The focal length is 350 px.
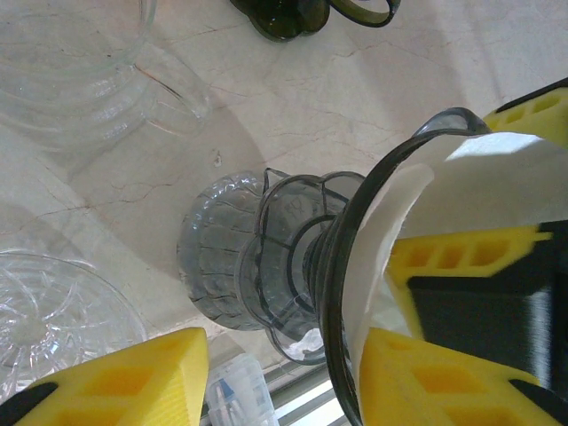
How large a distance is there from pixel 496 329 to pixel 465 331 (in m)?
0.01

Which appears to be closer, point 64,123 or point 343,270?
point 343,270

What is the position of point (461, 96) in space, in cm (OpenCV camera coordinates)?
(20.1, -13.0, 38.2)

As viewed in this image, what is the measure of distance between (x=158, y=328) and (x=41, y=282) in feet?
0.24

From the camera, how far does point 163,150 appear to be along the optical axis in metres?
0.23

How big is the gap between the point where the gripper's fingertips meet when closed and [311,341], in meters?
0.08

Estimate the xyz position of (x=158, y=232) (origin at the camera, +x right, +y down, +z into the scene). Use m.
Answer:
(-0.079, 0.012, 0.228)

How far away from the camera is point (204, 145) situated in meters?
0.24

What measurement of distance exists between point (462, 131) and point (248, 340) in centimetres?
21.2

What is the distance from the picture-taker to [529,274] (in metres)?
0.08

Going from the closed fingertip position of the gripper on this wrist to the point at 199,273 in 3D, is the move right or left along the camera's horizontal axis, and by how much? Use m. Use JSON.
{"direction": "left", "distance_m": 0.049}

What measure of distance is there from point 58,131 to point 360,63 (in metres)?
0.25

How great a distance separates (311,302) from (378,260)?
0.280 feet

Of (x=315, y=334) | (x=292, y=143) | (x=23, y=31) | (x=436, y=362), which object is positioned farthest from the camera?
(x=292, y=143)

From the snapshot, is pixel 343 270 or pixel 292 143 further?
pixel 292 143

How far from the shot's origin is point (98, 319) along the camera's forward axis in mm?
212

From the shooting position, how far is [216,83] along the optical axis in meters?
0.25

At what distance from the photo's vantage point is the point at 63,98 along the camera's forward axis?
20.1cm

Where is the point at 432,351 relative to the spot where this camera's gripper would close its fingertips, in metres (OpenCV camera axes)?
(0.032, -0.006, -0.019)

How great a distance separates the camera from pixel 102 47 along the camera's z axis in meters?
0.21

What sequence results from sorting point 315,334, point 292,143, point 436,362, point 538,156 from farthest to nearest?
point 292,143
point 315,334
point 538,156
point 436,362

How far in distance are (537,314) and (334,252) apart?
0.162 ft

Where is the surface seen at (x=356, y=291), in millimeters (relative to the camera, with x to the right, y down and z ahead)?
(19, 19, 84)

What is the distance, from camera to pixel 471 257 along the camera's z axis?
0.10m

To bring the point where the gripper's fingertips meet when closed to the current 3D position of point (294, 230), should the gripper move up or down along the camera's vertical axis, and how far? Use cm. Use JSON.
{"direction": "up", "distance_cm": 2.8}

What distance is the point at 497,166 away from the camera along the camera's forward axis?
11.1cm

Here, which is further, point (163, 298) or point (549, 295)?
point (163, 298)
